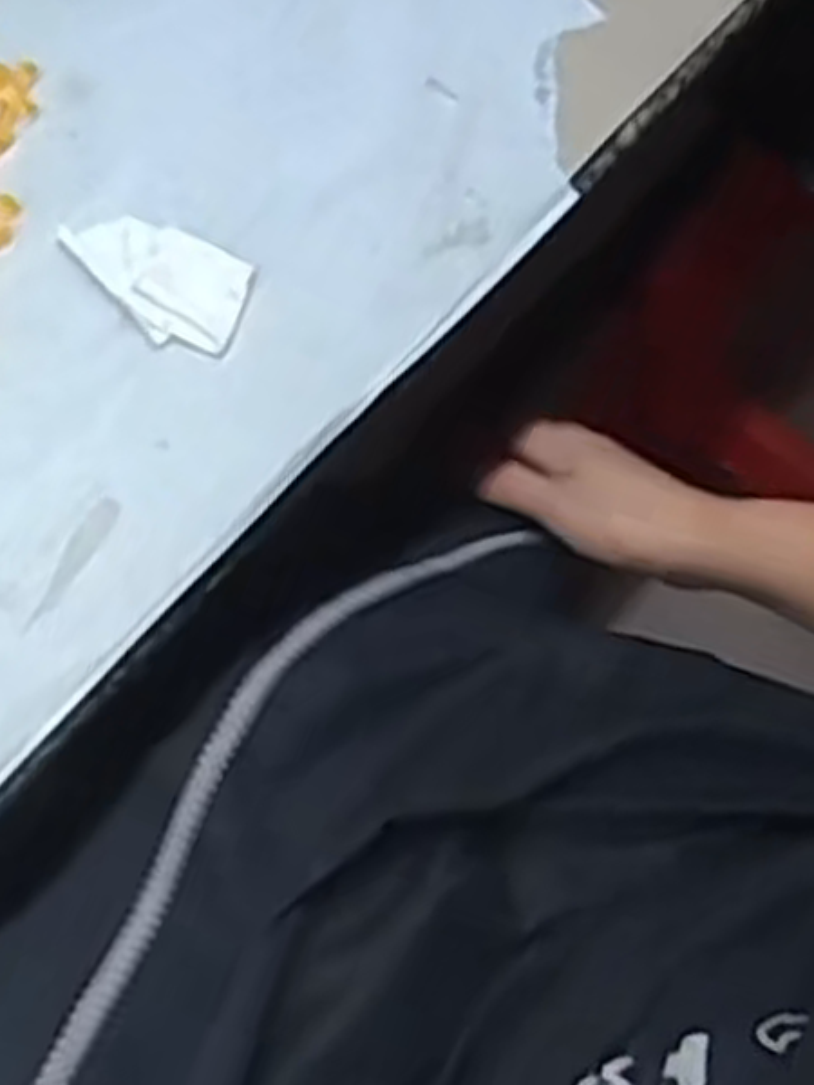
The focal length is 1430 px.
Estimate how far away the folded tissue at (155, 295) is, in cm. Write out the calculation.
Endpoints: (57, 238), (239, 320)
Physical size ≈ 6.4 cm
Size in pixels = √((239 − 57)² + (320 − 238)²) = 200 px
Depth = focal length × physical size ÷ size in pixels = 1430 × 6.4 ÷ 200 = 45.8 cm
